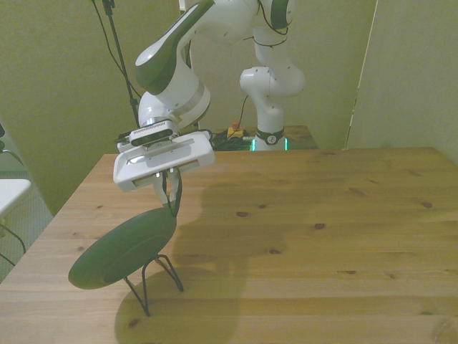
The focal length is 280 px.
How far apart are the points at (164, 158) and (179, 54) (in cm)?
20.9
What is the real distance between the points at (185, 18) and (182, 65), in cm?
10.2
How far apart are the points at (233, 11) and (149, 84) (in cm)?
27.4
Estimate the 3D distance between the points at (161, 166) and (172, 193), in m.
0.067
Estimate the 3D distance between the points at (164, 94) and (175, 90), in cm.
2.4
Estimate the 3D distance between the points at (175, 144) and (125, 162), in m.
0.104
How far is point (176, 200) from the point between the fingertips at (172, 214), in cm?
2.5
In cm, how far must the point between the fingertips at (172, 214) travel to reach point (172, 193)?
3.7
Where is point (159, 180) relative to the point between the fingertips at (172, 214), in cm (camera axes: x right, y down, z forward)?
-3.3, -5.7, 3.7
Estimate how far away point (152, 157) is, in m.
0.546
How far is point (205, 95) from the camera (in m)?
0.605
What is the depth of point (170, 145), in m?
0.562
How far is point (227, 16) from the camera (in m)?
0.622
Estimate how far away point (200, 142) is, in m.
0.548
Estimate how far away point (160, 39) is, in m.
0.550
